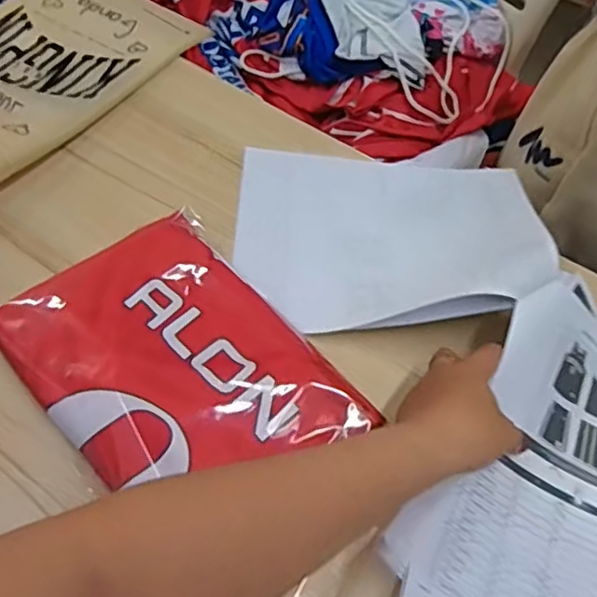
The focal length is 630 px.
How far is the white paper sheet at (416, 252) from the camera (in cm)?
61.3
